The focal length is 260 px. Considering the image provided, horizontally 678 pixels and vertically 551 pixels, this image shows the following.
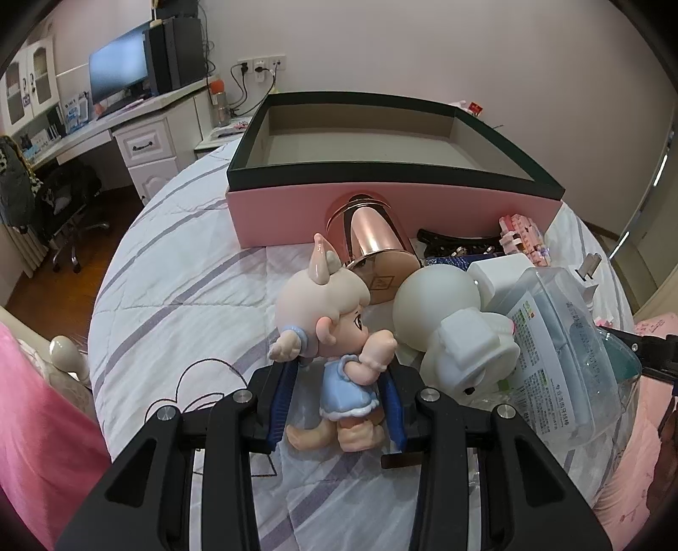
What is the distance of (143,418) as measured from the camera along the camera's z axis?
0.306 feet

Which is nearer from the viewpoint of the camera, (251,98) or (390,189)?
(390,189)

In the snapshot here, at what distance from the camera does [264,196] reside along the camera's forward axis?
0.146 metres

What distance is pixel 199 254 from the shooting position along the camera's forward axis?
16.5cm

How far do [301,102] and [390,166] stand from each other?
23.4 centimetres

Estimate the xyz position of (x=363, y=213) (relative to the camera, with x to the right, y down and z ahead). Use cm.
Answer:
(1.7, -3.6, 14.0)

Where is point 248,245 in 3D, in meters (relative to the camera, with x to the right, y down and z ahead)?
(-0.058, -0.023, 0.172)

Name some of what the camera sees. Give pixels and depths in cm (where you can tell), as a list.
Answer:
- clear plastic pack [564, 339]
- rose-gold cup [372, 241]: 12.5 cm
- monitor [119, 71]
- blue dress [345, 391]: 8.8 cm

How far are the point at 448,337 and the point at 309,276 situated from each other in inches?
2.28

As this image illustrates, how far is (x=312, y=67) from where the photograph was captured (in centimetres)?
98.1

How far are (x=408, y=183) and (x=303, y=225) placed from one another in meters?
0.072

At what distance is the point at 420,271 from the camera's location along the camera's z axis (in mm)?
118

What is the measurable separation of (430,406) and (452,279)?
0.207 feet

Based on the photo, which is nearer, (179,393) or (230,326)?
(179,393)

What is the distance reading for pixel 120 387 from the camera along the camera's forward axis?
10.1 centimetres

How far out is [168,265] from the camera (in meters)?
0.157

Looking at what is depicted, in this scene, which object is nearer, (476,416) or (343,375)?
(476,416)

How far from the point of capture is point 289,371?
9.4cm
